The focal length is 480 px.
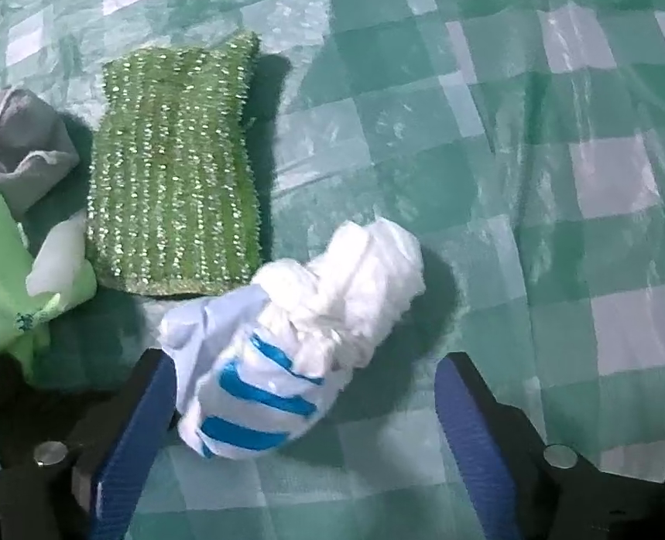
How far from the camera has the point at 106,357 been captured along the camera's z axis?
0.184 meters

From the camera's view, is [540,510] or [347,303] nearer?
[540,510]

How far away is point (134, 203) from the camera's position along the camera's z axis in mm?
175

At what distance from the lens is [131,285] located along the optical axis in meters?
0.180

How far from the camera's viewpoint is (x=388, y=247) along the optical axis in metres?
0.148

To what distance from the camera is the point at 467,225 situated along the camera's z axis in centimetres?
16.6

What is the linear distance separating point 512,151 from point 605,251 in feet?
0.168

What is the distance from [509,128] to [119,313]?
0.171 m

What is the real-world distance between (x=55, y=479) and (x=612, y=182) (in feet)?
0.629

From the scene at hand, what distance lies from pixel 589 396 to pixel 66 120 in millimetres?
255

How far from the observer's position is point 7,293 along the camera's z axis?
0.149 meters

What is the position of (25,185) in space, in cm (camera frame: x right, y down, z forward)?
(-12.5, -3.3, 16.5)

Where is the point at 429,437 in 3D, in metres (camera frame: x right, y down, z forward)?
(0.035, 0.061, 0.163)

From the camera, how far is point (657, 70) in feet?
0.509

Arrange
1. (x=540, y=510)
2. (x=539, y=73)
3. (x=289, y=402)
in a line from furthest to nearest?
(x=539, y=73), (x=289, y=402), (x=540, y=510)

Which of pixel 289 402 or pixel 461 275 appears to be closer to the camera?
pixel 289 402

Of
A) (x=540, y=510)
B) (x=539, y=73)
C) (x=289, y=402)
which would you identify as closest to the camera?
(x=540, y=510)

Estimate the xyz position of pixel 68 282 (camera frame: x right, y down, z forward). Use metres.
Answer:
(-0.100, 0.006, 0.162)

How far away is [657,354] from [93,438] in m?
0.185

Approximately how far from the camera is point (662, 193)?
6.03 inches

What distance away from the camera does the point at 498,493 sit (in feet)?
0.250

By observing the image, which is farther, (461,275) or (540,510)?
(461,275)

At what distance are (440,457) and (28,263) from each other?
6.88 inches
